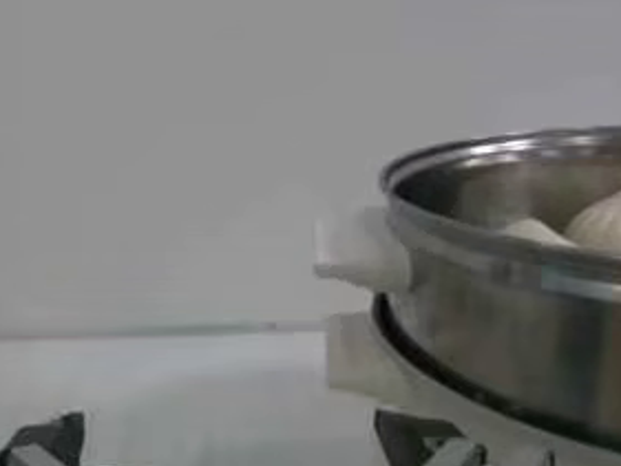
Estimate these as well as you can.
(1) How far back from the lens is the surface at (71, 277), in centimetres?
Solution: about 71.1cm
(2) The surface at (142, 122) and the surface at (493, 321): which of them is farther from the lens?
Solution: the surface at (142, 122)
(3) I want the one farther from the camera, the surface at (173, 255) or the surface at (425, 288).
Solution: the surface at (173, 255)
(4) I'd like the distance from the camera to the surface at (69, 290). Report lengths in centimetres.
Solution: about 71.6cm
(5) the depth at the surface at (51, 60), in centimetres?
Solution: about 65.3cm
